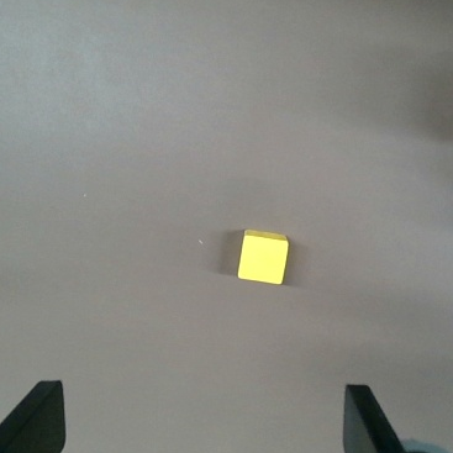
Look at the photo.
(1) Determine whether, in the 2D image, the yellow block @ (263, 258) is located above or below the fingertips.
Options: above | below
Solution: above
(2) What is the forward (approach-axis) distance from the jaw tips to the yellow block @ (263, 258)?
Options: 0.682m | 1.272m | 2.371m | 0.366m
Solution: 0.366m
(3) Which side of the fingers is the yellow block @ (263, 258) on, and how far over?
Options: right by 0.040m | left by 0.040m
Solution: right by 0.040m
